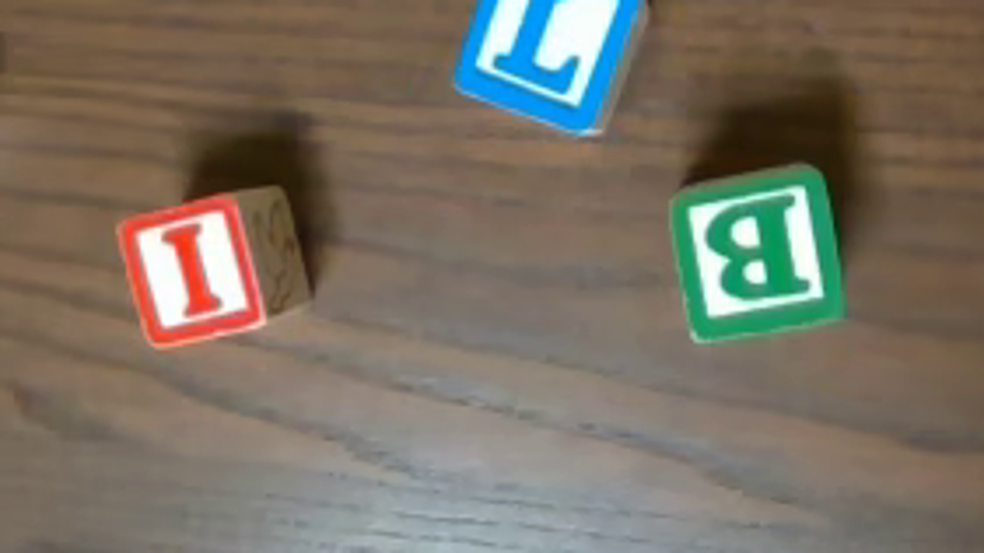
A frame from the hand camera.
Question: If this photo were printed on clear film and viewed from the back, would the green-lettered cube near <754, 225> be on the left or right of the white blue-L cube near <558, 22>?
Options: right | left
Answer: left

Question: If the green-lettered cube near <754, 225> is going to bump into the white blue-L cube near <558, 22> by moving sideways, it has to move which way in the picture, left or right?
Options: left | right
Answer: left

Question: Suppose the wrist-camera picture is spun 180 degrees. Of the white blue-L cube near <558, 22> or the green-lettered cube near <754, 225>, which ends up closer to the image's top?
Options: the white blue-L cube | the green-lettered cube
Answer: the green-lettered cube

